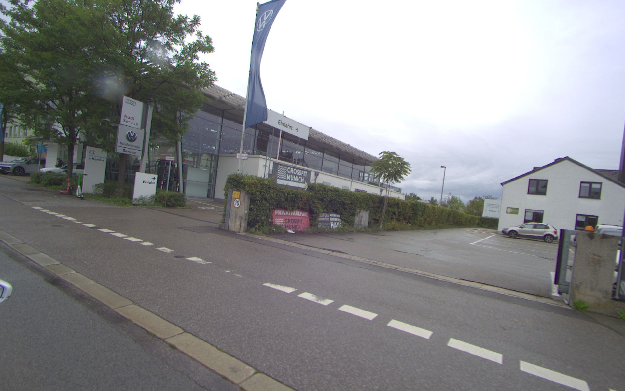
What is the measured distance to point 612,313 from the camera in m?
5.12

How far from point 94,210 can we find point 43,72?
707 cm

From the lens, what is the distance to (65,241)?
668 centimetres

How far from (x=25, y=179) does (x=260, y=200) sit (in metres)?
25.4

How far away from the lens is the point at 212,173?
80.2 ft

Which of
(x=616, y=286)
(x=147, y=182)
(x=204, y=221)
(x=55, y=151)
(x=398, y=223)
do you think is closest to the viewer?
(x=616, y=286)

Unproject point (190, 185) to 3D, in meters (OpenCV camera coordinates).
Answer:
(-8.72, -1.27, 22.69)

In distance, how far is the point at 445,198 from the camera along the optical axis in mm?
61619

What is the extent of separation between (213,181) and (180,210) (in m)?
9.38

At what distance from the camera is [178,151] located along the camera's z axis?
21433 millimetres

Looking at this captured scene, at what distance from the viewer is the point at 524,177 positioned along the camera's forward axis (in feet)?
99.8

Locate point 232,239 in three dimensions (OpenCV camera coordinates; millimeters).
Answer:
(-2160, 904, 8557)

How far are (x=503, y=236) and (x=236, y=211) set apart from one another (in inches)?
1023

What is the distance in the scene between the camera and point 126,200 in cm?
1599

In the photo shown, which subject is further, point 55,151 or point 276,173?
point 55,151

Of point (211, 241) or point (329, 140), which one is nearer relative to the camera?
point (211, 241)

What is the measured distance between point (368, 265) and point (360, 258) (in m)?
0.69

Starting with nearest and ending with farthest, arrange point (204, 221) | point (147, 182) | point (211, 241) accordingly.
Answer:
point (211, 241) < point (204, 221) < point (147, 182)

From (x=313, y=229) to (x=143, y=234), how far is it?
20.4 ft

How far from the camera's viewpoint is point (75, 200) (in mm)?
14629

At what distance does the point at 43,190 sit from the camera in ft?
58.0

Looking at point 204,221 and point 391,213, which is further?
point 391,213

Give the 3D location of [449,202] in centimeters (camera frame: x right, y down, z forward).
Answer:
(2870, -38, 6785)
